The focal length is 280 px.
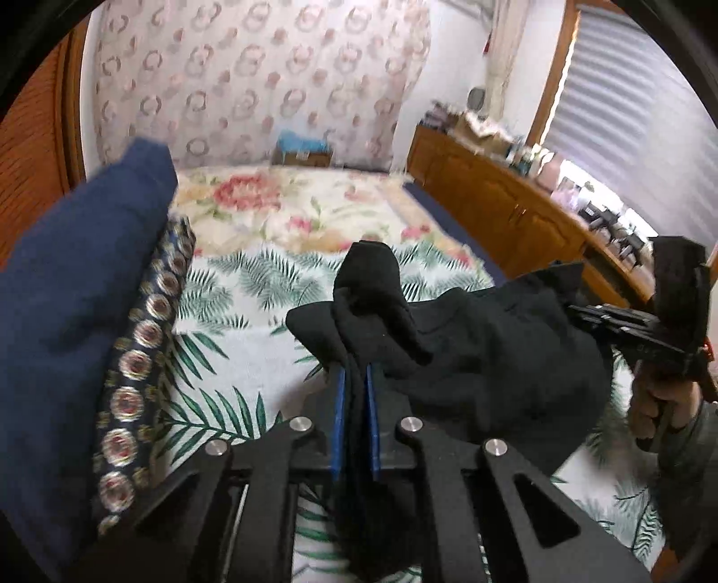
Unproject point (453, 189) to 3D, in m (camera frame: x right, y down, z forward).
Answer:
(0.641, -0.716, 1.645)

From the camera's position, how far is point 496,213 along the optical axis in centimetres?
135.5

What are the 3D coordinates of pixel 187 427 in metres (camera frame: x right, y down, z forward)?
(-0.105, 0.080, 0.134)

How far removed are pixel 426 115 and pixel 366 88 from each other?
21.42 inches

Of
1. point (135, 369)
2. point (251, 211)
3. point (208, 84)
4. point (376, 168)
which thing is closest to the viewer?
point (135, 369)

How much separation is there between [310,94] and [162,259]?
1.836 m

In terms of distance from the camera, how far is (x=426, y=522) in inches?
1.74

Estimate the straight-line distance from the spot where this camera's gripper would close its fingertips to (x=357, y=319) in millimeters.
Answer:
34

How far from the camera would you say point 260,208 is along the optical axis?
84.9cm

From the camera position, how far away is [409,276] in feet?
2.081

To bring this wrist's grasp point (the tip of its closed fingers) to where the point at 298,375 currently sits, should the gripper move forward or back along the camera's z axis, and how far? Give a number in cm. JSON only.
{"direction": "forward", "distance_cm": 5.1}

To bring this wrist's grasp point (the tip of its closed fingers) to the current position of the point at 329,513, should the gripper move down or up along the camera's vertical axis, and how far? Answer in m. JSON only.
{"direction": "down", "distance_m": 0.084}

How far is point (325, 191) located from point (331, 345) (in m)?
1.010

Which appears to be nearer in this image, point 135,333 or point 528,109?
point 135,333

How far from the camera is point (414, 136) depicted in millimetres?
1887

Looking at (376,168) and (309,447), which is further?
(376,168)

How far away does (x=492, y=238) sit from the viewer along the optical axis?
4.663 feet

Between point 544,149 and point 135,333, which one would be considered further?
point 544,149

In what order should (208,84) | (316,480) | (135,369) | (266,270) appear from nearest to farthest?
(316,480), (135,369), (266,270), (208,84)

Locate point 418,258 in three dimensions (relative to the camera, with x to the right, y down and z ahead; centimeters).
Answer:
(15.6, -10.0, 67.8)

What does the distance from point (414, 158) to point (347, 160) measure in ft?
1.817

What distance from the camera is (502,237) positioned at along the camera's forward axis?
1.350 meters

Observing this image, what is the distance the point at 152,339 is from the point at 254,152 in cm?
186.1

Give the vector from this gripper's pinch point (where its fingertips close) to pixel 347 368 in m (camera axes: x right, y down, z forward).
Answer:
(-0.005, 0.000, 0.004)

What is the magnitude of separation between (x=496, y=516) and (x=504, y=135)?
1.938 m

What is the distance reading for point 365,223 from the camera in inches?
35.80

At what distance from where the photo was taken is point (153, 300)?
0.126 meters
